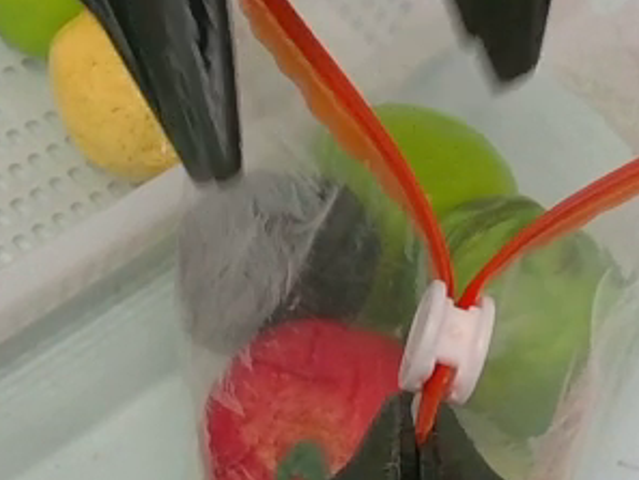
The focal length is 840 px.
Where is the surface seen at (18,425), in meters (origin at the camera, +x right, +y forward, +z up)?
(-0.118, 0.340, -0.072)

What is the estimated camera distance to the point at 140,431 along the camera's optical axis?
346 mm

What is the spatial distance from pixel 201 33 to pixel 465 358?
60mm

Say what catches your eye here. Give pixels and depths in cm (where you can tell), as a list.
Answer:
- white slider [450,345]: 12.8 cm
- red fruit [291,442]
- zipper [317,78]

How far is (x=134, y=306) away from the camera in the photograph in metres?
0.372

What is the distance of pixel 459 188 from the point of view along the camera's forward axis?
286 millimetres

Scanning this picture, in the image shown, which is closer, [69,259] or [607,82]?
[69,259]

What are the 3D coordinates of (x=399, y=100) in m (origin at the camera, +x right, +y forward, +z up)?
(0.042, 0.454, 0.074)

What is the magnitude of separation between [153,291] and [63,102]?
0.279ft

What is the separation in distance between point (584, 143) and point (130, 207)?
28.4 centimetres

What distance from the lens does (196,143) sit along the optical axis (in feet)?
0.440

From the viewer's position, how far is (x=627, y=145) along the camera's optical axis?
18.63 inches

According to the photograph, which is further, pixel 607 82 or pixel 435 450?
pixel 607 82

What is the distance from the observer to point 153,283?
0.378m

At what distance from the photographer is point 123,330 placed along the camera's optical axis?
0.366 meters

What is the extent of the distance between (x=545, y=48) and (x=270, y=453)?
367 mm

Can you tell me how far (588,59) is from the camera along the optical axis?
502 mm
